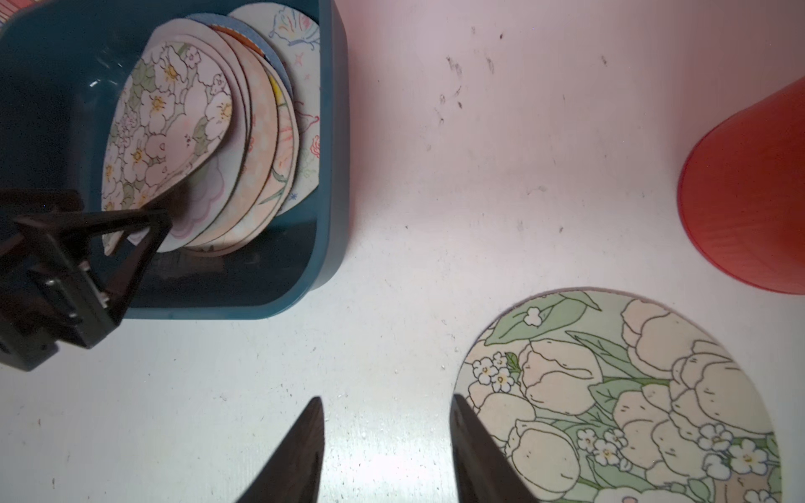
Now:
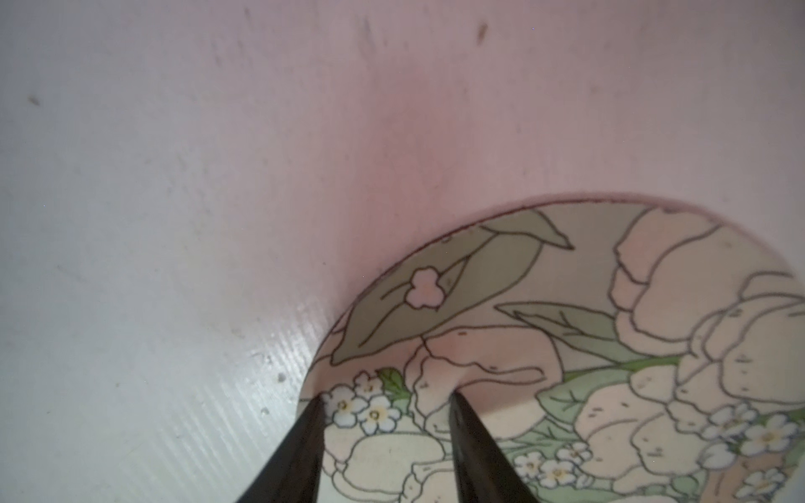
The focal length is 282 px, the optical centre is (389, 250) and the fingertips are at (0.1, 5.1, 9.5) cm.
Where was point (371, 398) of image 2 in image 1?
[500, 368]
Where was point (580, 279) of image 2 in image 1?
[606, 326]
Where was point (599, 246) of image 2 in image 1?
[613, 311]
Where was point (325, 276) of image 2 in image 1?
[490, 302]
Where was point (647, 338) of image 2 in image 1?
[647, 365]
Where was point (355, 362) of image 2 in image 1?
[496, 346]
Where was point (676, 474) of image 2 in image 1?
[690, 476]
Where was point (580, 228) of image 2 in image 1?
[603, 302]
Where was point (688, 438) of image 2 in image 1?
[690, 445]
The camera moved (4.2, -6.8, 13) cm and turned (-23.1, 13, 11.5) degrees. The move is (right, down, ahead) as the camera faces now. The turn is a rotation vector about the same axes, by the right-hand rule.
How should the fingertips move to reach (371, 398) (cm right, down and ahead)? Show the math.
In image 1: (500, 368)
Lens distortion: small
Corrected for the turn = (500, 368) rotated by (23.1, -13, -11.5) degrees = (434, 230)
Parallax in y = 230 - 398 = -168 px
Pixels from centre = 230 - 250 = -20 px
Depth = (focal length * move down - pixels from centre * move ahead) / parallax = (282 * (-6.8) - (-20) * 13) / (-168) = (-1917.6 - (-260)) / (-168) = -1657.6 / (-168) = 9.9 cm
Right of the camera ~ -0.6 cm
Down from the camera ~ 4.8 cm
From the fingertips = (right, down, depth) - fingertips = (-0.6, 4.8, 9.9) - (0.1, 5.1, 9.5) = (-0.7, -0.3, 0.4) cm
Between the fingers? yes
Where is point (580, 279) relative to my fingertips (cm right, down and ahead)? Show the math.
In image 1: (606, 326)
Lens distortion: small, but non-square pixels can throw off triangulation
Estimated depth ~ 8.0 cm
Right of the camera = (x - centre x) * depth / focal length = (580 - 389) * 8.0 / 282 = 5.4 cm
Down from the camera = (y - centre y) * depth / focal length = (279 - 250) * 8.0 / 282 = 0.8 cm
From the fingertips = (right, down, depth) - fingertips = (5.4, 0.8, 8.0) - (0.1, 5.1, 9.5) = (5.3, -4.3, -1.5) cm
Between the fingers? no
